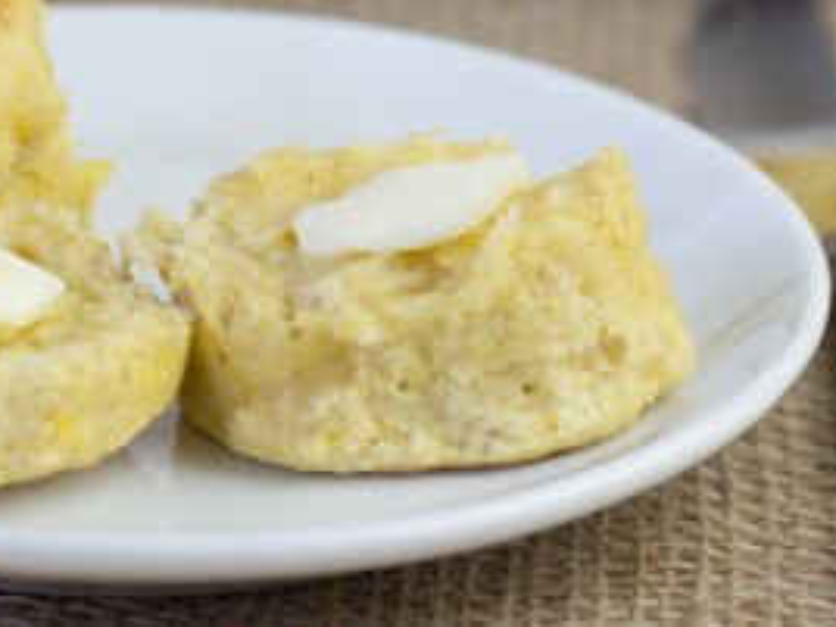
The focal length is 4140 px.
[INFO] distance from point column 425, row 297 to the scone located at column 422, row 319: 3 millimeters
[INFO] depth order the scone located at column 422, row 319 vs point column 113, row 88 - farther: point column 113, row 88
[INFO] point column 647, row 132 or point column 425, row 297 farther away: point column 647, row 132
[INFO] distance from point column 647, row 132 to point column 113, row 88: 81 millimeters
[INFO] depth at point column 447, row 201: 499 millimeters
